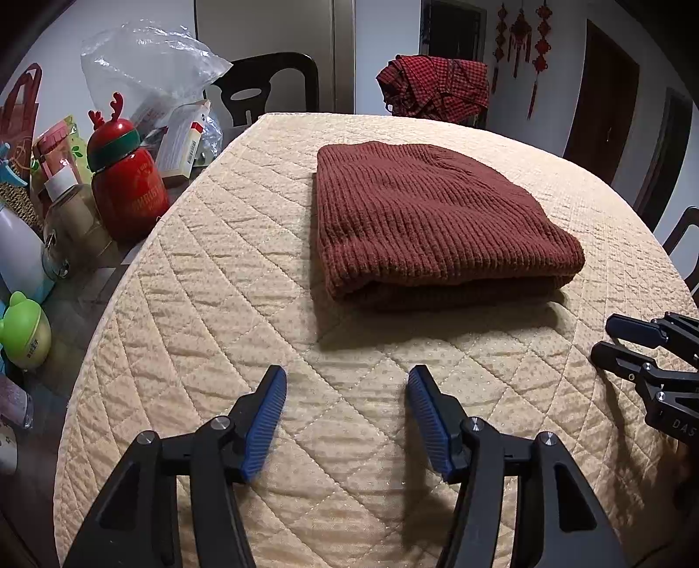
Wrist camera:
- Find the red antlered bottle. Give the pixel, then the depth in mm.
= [127, 184], 177 mm
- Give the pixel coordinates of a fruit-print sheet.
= Fruit-print sheet not found
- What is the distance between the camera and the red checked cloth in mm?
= 759
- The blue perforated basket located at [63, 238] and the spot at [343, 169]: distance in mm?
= No blue perforated basket in view
